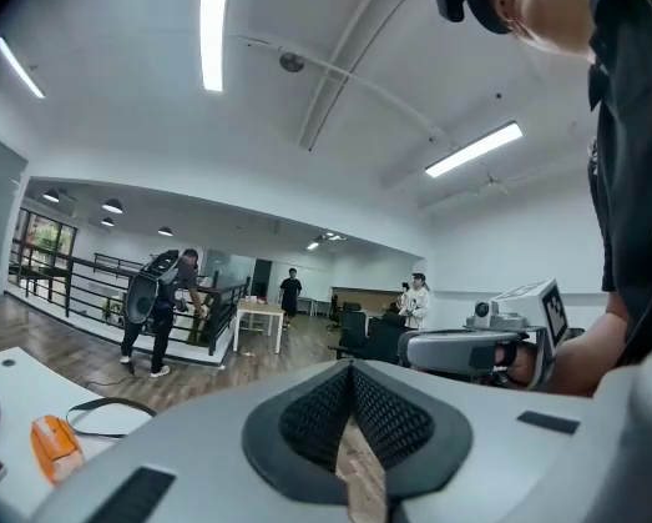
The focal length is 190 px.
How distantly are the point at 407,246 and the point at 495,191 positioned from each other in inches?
72.21

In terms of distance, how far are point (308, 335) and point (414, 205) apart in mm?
3982

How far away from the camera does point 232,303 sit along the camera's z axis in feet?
12.35

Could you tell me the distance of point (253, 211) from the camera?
254.1 centimetres

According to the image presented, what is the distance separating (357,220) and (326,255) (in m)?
2.94

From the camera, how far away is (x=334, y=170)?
3016 mm

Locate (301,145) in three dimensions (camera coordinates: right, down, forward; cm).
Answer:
(-43.0, -186.9, 279.3)

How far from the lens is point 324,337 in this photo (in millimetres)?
4581

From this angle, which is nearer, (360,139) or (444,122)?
(444,122)

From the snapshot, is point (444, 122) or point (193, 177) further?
point (193, 177)

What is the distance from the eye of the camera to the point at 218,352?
7.874ft

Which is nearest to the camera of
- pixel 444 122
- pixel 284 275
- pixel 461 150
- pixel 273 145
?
pixel 461 150

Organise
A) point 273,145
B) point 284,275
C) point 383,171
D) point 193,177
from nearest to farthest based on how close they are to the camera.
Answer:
point 193,177 < point 273,145 < point 383,171 < point 284,275

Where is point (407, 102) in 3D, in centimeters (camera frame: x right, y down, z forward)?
(90.1, -189.9, 172.9)

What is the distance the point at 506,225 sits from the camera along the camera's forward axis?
210.7 cm

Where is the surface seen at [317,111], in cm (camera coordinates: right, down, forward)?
(-15.7, -198.2, 214.3)

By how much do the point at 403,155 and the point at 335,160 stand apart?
1.13 meters

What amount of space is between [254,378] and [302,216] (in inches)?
89.30

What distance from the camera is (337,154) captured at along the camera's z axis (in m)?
2.89

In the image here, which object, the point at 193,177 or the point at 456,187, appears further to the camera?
the point at 456,187

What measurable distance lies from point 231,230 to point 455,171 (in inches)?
223.41

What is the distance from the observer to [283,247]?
562.8 centimetres

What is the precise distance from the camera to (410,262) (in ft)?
13.53
